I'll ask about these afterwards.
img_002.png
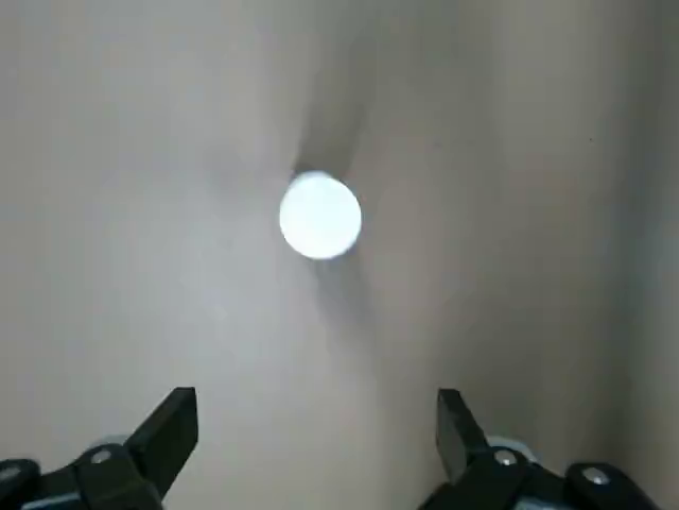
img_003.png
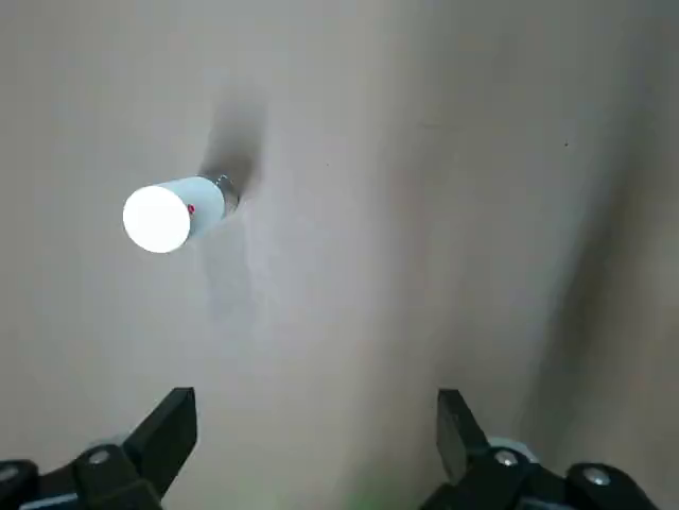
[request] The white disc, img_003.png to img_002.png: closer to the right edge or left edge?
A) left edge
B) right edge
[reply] B
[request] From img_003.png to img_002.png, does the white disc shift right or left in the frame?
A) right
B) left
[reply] A
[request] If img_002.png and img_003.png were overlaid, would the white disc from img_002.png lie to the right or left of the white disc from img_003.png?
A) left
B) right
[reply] B
